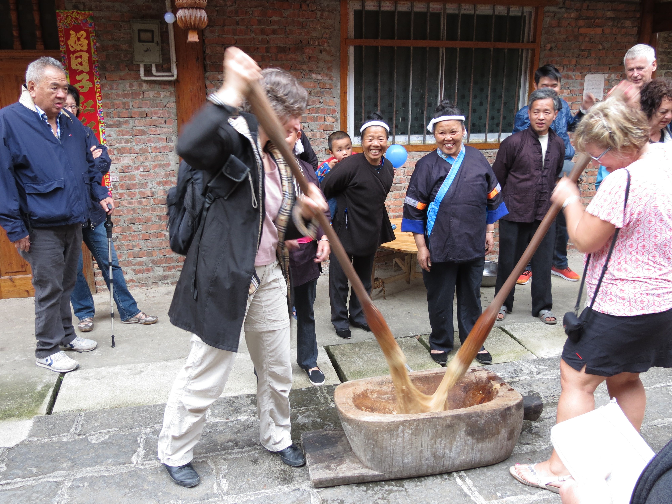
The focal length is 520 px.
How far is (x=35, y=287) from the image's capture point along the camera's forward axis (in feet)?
12.3

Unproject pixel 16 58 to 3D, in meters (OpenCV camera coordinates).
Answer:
(-3.02, -1.83, 4.88)

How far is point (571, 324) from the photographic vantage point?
239cm

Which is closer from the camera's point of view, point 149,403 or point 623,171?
point 623,171

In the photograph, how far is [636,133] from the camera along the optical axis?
2156mm

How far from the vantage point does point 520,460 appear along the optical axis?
2.81 m

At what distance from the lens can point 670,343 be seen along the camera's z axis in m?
2.37

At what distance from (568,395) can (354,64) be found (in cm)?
443

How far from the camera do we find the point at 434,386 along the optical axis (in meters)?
2.97

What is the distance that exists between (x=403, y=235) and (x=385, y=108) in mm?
1543

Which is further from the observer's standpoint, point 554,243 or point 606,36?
point 606,36

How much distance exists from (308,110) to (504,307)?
9.56 ft

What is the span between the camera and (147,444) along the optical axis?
2943 millimetres

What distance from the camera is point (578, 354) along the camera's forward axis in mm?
2398

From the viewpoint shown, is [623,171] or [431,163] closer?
[623,171]

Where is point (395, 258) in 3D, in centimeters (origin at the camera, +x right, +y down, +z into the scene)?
(67, 7, 585)

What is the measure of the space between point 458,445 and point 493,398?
357mm

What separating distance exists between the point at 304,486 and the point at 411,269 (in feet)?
11.6

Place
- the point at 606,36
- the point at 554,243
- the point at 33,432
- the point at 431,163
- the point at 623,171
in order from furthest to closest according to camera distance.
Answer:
the point at 606,36
the point at 554,243
the point at 431,163
the point at 33,432
the point at 623,171

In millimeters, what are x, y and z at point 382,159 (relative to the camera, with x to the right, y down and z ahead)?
(393, -782, 4363)

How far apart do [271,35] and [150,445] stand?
4162mm

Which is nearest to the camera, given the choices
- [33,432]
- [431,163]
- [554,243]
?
[33,432]

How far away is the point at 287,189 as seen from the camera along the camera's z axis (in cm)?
248
